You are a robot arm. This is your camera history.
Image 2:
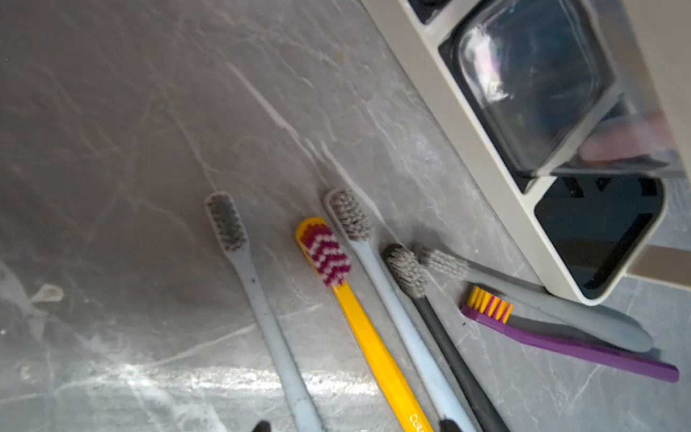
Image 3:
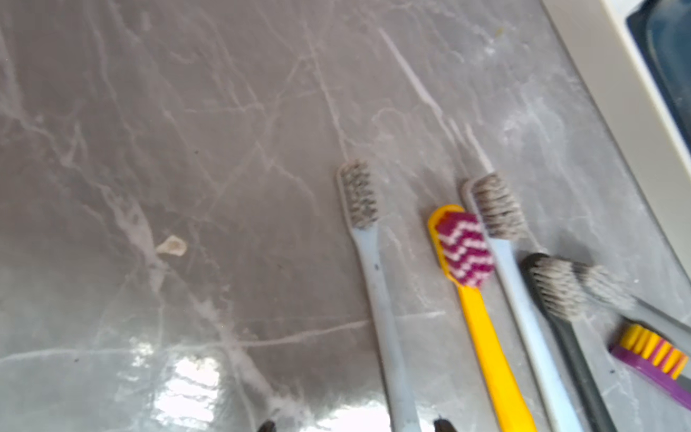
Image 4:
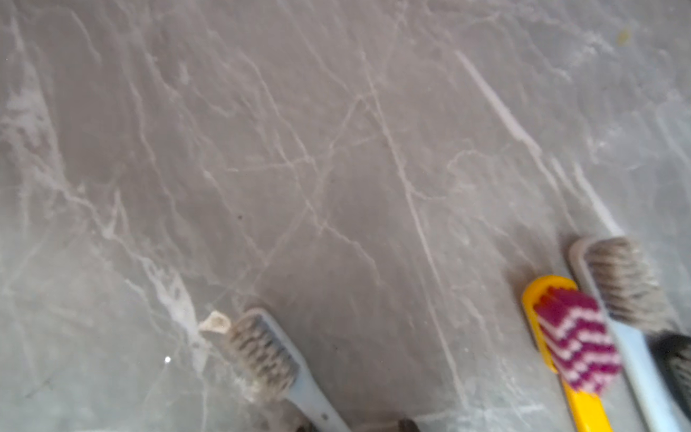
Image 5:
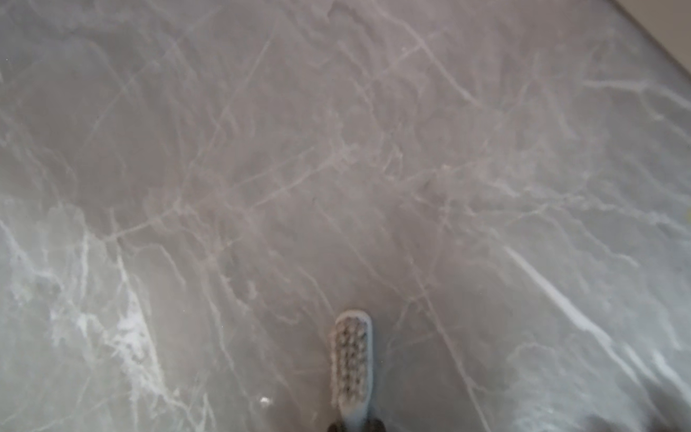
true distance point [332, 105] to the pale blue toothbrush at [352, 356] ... 6.3 cm.
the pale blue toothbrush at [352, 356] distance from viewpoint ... 9.2 cm.
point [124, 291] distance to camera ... 11.1 cm.
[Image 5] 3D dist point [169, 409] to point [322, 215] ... 7.3 cm.
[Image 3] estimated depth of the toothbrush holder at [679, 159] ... 11.5 cm.
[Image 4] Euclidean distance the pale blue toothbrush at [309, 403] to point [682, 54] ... 12.8 cm.
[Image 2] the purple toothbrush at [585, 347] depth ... 19.0 cm.
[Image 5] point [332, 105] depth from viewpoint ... 9.8 cm.
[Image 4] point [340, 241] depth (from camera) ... 9.3 cm.
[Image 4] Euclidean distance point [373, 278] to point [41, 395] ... 9.6 cm.
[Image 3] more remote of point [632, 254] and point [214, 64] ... Point [632, 254].
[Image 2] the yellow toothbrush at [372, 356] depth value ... 14.9 cm.
